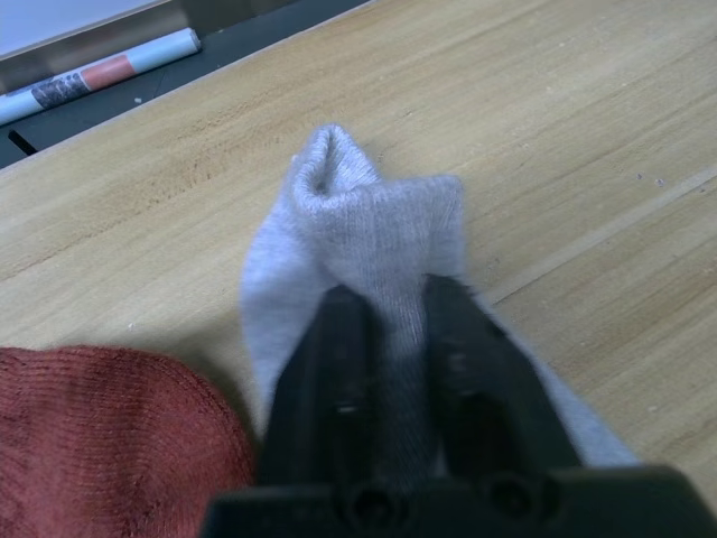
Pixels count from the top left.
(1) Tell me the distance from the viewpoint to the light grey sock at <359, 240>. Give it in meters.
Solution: about 0.093 meters
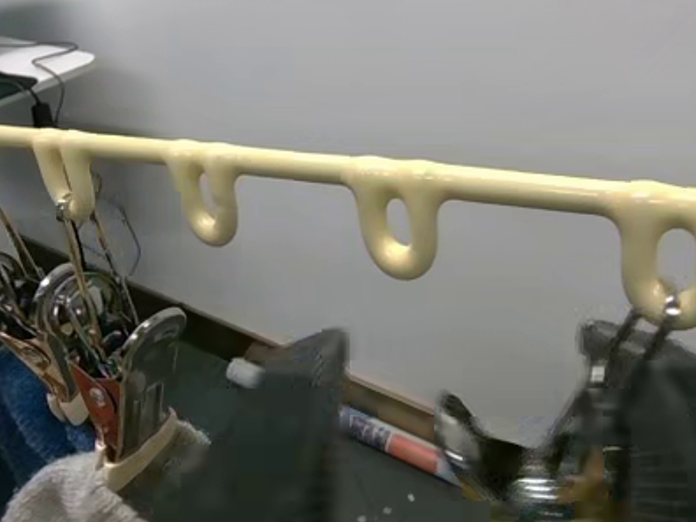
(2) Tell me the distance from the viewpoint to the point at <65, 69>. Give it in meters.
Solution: about 0.969 meters
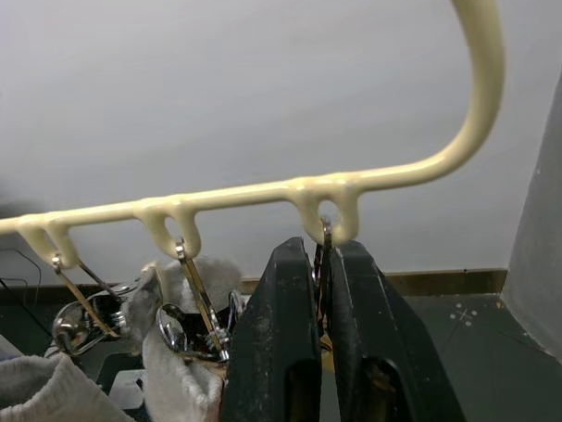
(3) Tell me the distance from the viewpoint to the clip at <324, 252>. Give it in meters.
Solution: about 0.088 meters
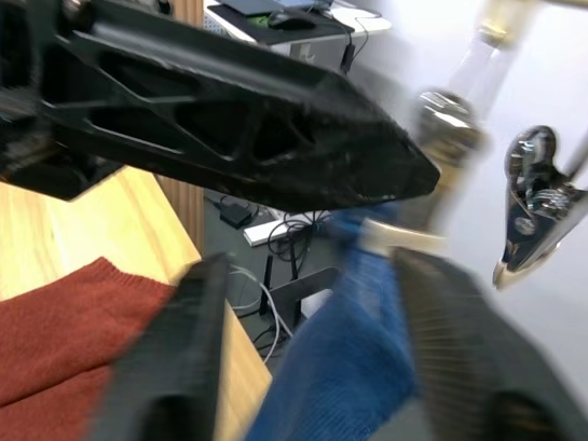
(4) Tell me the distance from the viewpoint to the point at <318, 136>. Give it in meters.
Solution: about 0.084 meters
